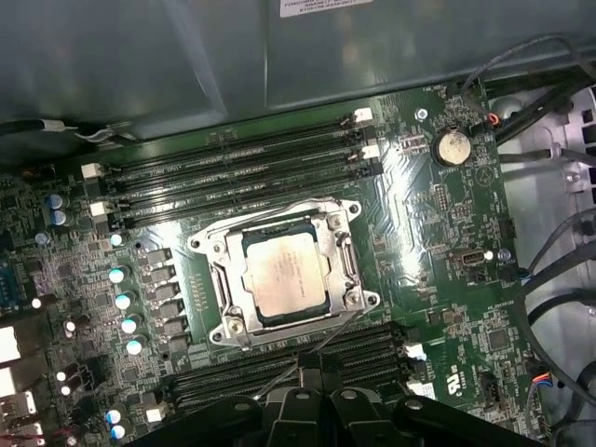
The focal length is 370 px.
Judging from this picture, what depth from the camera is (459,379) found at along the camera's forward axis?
0.762 feet

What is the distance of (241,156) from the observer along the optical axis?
214mm

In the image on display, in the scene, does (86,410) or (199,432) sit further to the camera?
(86,410)

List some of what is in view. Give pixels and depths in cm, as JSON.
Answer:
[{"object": "cpu", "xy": [284, 272], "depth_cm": 21.2}, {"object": "green motherboard", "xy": [419, 242], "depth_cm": 22.6}, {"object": "metal-framed socket", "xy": [216, 250], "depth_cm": 21.2}]

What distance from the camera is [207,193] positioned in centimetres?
21.4

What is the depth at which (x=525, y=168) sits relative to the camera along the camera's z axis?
0.810ft

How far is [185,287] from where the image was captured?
0.708ft

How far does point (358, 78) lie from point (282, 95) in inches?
1.59

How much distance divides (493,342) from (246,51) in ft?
0.728

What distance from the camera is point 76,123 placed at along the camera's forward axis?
175 mm

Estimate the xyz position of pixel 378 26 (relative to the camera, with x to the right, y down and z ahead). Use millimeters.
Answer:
(30, -74, 134)

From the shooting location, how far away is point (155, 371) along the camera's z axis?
21.6 cm

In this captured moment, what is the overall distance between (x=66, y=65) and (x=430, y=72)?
0.177 meters

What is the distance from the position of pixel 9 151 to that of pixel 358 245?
0.189 metres

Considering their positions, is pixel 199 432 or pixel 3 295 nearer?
pixel 199 432

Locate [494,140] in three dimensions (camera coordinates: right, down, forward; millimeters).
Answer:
(122, -55, 228)

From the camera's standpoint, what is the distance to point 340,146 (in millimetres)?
216
